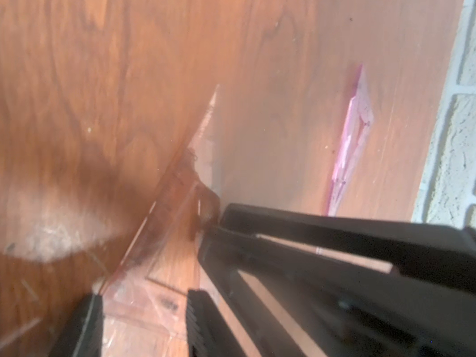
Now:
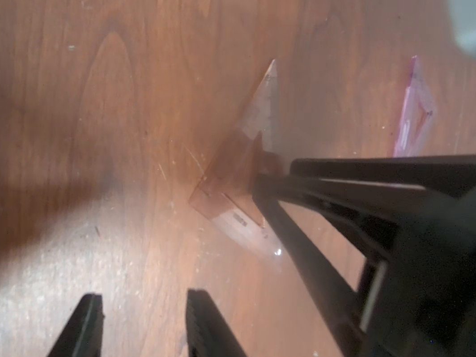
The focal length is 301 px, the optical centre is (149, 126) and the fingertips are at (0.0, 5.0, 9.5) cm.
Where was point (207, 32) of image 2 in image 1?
[103, 52]
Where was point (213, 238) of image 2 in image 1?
[128, 342]
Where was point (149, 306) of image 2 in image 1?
out of view
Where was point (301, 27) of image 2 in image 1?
[246, 35]
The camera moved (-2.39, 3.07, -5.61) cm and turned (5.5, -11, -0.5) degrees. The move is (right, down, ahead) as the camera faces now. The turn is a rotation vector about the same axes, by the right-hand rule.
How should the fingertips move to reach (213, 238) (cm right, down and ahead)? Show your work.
Same point in image 1: (128, 342)
Lens distortion: small
Corrected for the turn = (128, 342) rotated by (-5.5, 11, 0.5) degrees = (184, 390)
Shift in y = 390 − 238 = 152 px
Pixels from centre = 390 − 126 = 264 px
Depth = (focal length × move down − pixels from centre × move ahead) / shift = (301 × 3.07 − 264 × (-5.61)) / 152 = (924.07 − (-1481.04)) / 152 = 2405.11 / 152 = 15.8 cm
Right of the camera ≈ 3.4 cm
Down from the camera ≈ 5.5 cm
Offset = (right, down, depth) − fingertips = (3.4, 5.5, 15.8) − (0.0, 5.0, 9.5) = (3.4, 0.5, 6.3) cm
Is that point where the fingertips would close? no
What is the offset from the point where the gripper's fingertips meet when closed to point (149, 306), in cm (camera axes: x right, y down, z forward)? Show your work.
Same point in image 1: out of view, so can't triangulate
Estimated depth ≈ 14.4 cm
Right of the camera ≈ 0.0 cm
Down from the camera ≈ 8.0 cm
Offset = (right, down, depth) − fingertips = (0.0, 8.0, 14.4) − (0.0, 5.0, 9.5) = (0.0, 3.0, 4.9) cm
Is that point where the fingertips would close? no
